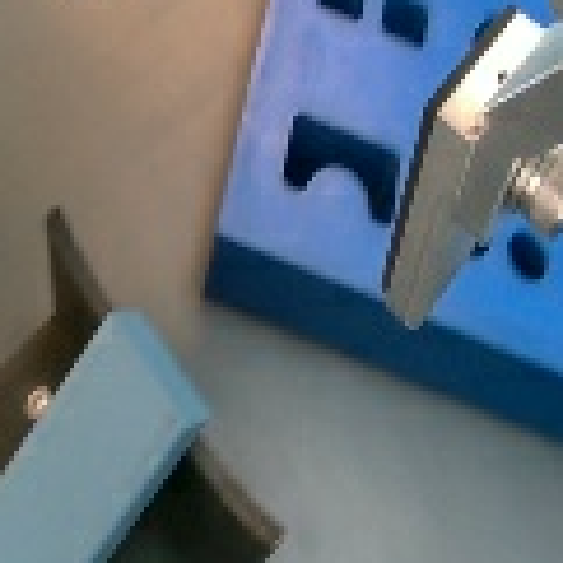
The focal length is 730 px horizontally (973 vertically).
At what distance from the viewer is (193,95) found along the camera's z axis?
0.382 meters

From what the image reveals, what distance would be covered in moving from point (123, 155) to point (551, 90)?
29.1 cm

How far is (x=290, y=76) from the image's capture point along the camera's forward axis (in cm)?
33.8

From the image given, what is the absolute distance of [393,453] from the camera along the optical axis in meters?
0.343

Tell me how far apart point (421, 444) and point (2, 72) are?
25.0 centimetres

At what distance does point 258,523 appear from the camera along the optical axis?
248 millimetres

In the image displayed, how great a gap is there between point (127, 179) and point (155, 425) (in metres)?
0.146

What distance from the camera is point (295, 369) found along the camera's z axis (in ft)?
1.132

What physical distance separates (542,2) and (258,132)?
0.560 ft

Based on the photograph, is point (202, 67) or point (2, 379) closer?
point (2, 379)

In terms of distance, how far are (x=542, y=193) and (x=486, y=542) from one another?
257mm

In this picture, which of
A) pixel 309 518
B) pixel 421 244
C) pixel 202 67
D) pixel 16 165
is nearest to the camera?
pixel 421 244

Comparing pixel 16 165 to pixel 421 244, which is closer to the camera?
pixel 421 244

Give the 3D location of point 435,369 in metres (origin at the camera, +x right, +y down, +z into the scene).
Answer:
(0.069, 0.030, 0.343)

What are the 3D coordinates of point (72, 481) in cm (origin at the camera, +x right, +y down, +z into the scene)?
(-7.1, 5.1, 24.4)

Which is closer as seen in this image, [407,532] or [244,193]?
[244,193]

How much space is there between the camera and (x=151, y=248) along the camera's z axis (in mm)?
348

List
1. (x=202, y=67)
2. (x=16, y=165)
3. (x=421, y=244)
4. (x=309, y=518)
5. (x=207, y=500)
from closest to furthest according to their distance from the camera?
(x=421, y=244), (x=207, y=500), (x=309, y=518), (x=16, y=165), (x=202, y=67)

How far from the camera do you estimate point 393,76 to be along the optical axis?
1.149 feet

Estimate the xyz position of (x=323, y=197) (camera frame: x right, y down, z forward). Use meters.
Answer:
(0.018, -0.028, 0.319)

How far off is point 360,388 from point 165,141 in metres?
0.135

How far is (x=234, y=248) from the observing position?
1.014 ft

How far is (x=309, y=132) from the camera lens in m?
0.339
